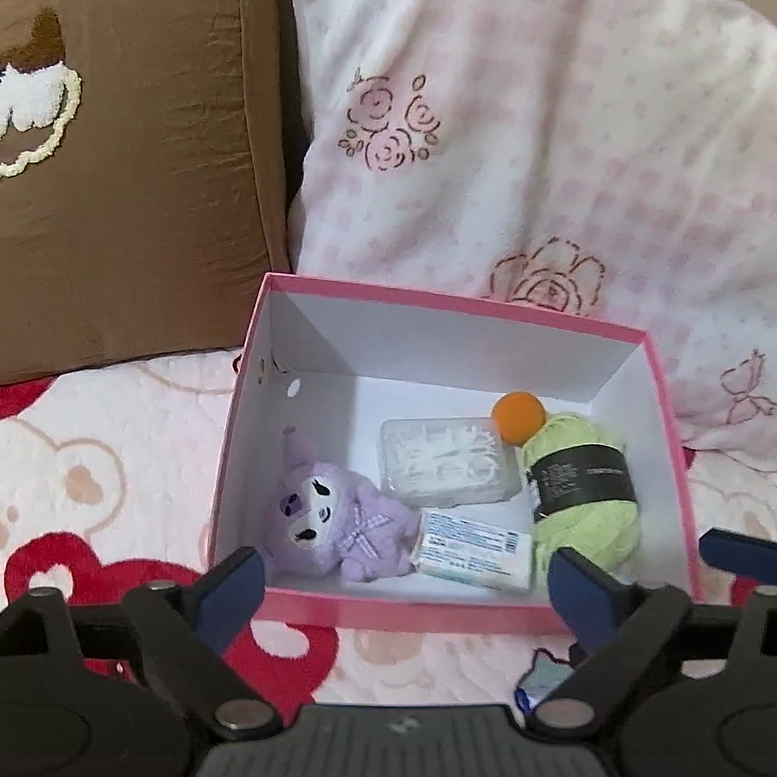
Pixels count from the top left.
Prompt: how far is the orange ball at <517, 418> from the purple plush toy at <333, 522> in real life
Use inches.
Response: Measured point to point, the purple plush toy at <333, 522> and the orange ball at <517, 418> are 6.1 in apart.

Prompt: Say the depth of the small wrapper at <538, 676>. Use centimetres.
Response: Measured from the camera, the small wrapper at <538, 676> is 34.4 cm away.

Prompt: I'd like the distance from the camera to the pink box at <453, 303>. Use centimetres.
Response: Along the camera's viewing axis, the pink box at <453, 303> is 35.7 cm out.

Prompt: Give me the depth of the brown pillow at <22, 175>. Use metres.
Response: Relative to the camera, the brown pillow at <22, 175> sits at a depth of 0.280 m.

